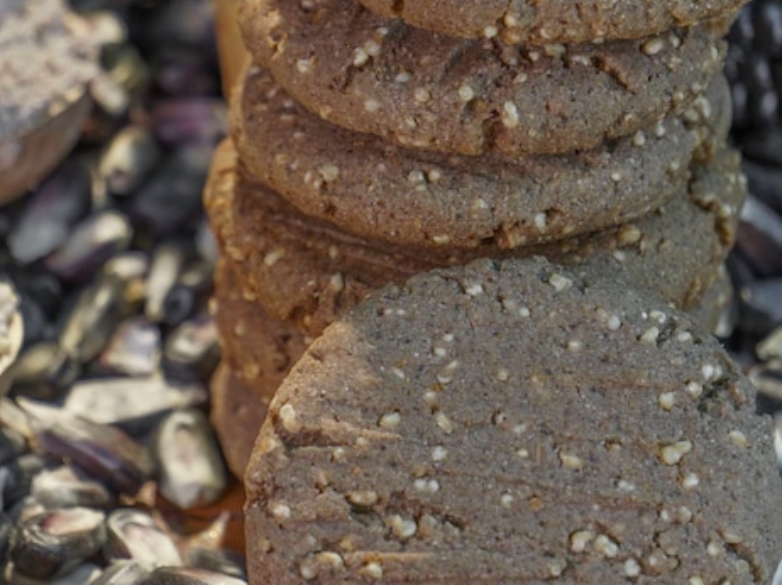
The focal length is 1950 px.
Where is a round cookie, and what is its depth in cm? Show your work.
Pixel: (357, 267)
Endpoints: (225, 252), (733, 237)
Size in the image = √((733 - 225)² + (252 - 237)²) = 508 px
Physical size ≈ 5.3 cm
Depth = focal length · physical size / size in the image = 1950 · 5.3 / 508 = 20.3 cm
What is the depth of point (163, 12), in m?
0.28
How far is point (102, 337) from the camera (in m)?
0.24
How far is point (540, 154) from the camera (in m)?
0.19
